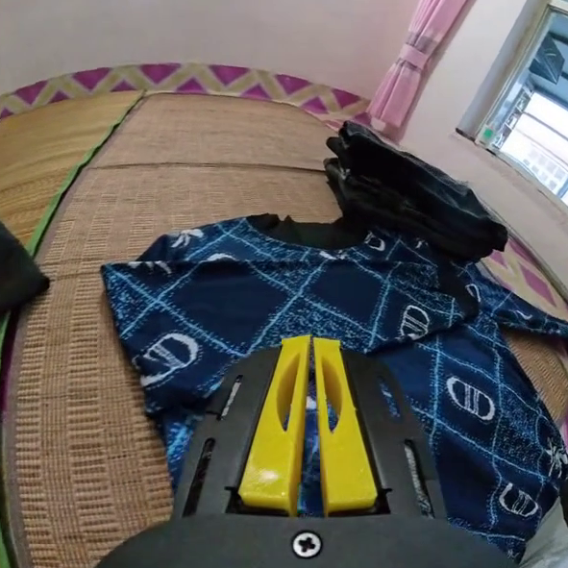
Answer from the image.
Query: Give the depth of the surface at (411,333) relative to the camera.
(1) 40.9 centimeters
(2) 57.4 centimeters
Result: (1) 40.9 centimeters
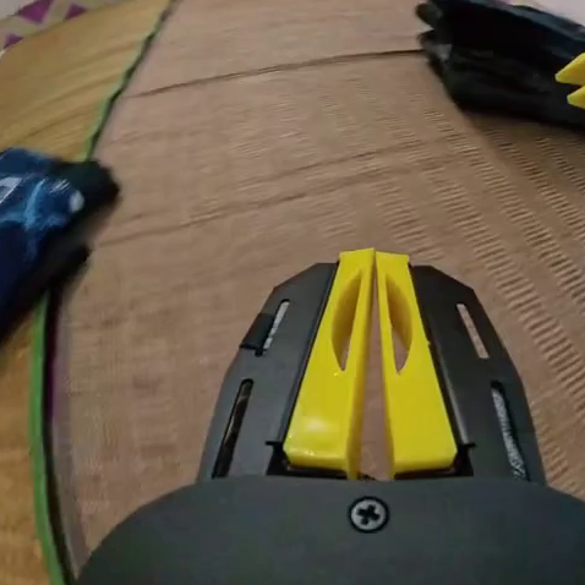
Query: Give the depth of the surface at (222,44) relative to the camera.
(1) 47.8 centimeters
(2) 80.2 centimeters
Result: (2) 80.2 centimeters
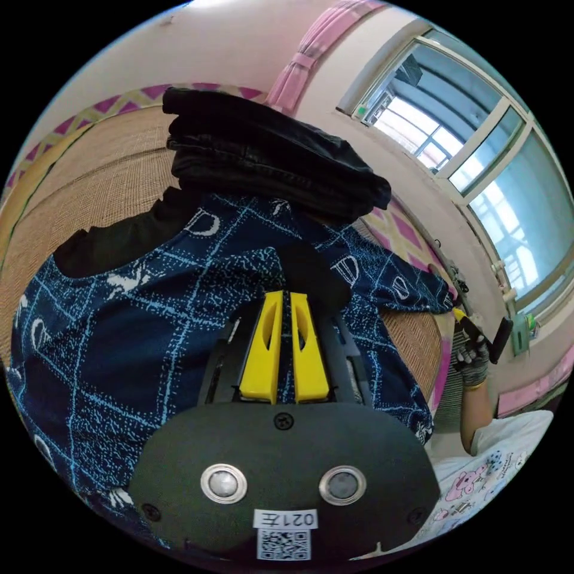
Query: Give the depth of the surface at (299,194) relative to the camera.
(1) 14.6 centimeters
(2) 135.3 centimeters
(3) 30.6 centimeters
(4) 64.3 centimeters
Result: (3) 30.6 centimeters
